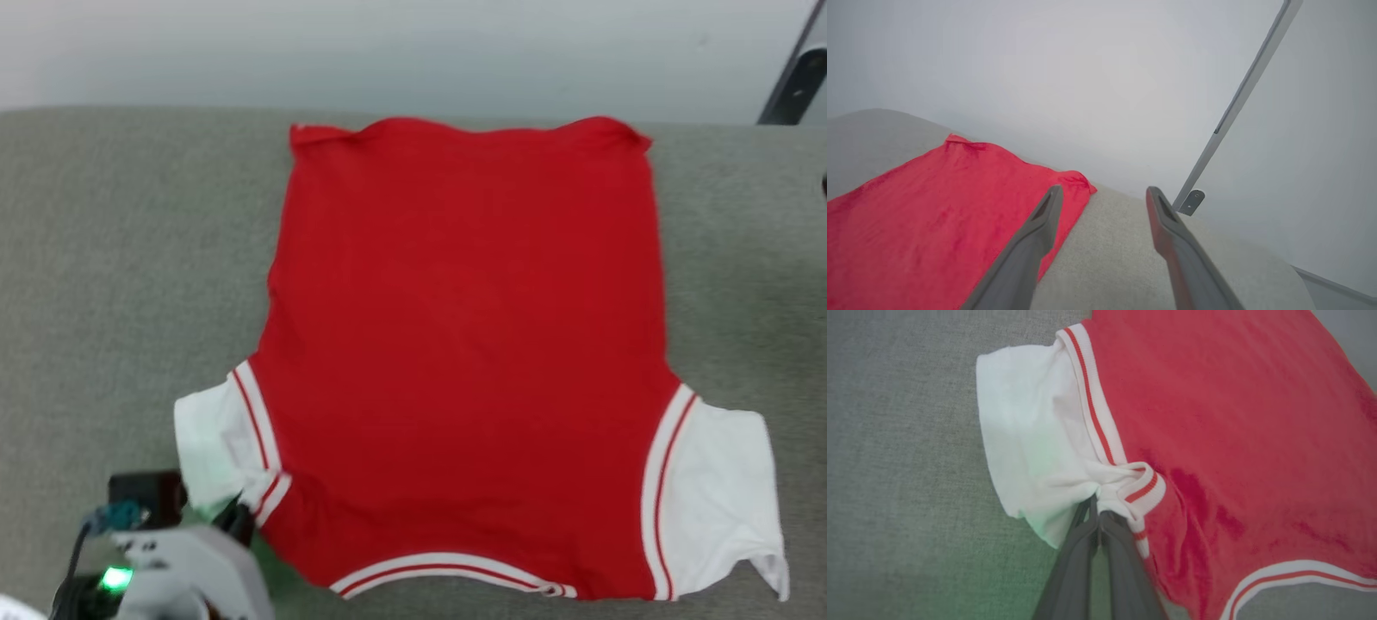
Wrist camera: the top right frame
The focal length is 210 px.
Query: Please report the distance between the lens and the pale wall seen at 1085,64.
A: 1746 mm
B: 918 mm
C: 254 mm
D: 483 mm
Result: D: 483 mm
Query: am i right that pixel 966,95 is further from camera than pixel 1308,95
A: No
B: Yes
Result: B: Yes
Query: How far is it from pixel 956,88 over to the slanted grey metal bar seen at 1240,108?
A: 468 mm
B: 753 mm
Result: B: 753 mm
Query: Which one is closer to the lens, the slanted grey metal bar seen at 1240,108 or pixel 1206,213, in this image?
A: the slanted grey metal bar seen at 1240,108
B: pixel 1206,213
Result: A: the slanted grey metal bar seen at 1240,108
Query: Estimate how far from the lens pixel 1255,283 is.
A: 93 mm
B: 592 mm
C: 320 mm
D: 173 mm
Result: C: 320 mm
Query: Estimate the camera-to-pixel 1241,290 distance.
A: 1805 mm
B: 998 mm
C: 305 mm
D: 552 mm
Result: C: 305 mm
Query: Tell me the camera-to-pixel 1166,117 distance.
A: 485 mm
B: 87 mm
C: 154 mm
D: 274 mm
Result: A: 485 mm
